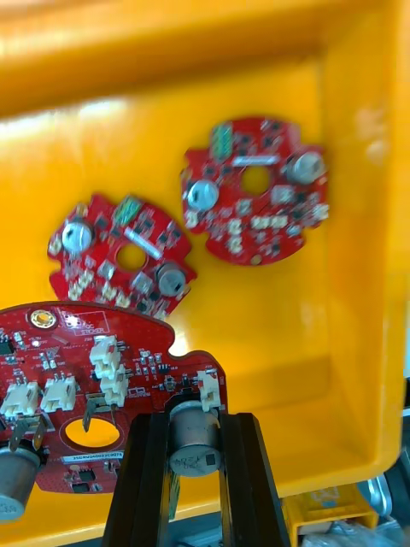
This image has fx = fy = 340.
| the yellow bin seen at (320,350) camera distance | 10.7 in. |
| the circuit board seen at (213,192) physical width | 3.5 in. |
